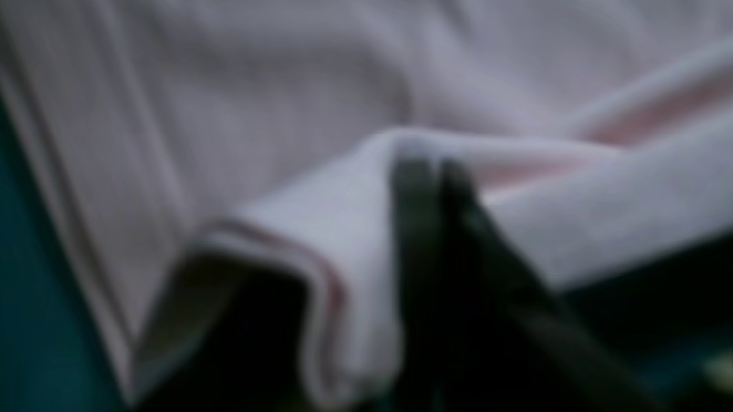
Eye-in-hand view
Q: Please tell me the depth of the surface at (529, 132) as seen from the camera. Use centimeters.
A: approx. 19 cm
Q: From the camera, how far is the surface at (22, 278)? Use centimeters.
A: approx. 17 cm
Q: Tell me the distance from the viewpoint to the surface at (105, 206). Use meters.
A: approx. 0.17 m
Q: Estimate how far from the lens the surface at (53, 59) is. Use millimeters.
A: approx. 172 mm
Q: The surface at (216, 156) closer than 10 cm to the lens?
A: no
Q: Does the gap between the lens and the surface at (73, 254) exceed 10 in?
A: no
